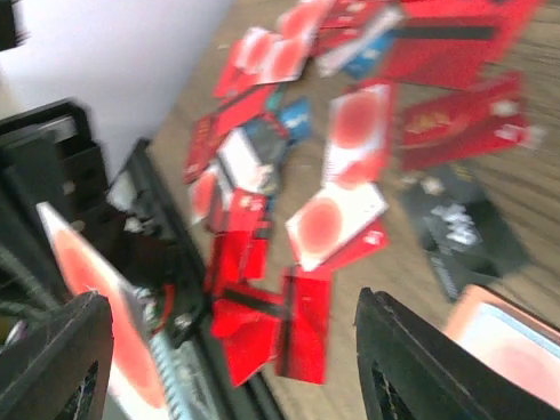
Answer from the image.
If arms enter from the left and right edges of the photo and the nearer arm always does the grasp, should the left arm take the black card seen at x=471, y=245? No.
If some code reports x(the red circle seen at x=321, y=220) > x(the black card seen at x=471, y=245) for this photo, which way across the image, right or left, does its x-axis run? Left.
